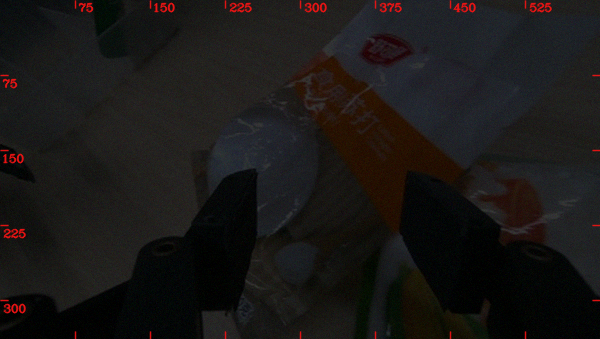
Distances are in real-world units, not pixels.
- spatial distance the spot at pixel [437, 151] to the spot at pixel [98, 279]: 0.234m
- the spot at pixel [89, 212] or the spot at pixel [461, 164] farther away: the spot at pixel [89, 212]
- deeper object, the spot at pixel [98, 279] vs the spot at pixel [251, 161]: the spot at pixel [98, 279]
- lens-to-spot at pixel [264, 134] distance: 0.189m
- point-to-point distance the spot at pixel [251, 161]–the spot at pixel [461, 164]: 0.111m
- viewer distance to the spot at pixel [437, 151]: 0.129m
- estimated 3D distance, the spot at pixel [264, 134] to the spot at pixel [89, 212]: 0.174m
